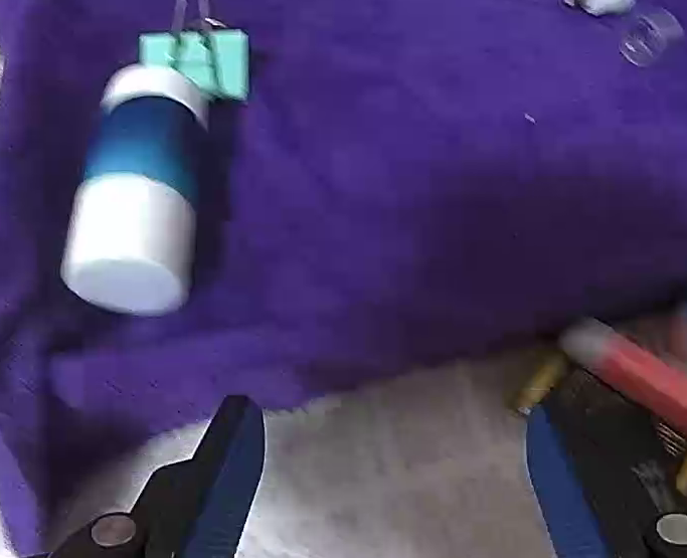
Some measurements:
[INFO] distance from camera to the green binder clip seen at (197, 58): 22.2 cm
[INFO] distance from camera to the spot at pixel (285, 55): 24.4 cm
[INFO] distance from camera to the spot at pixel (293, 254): 19.6 cm
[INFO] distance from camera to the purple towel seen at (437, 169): 21.7 cm
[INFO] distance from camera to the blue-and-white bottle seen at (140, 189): 16.8 cm
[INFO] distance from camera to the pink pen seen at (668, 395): 16.7 cm
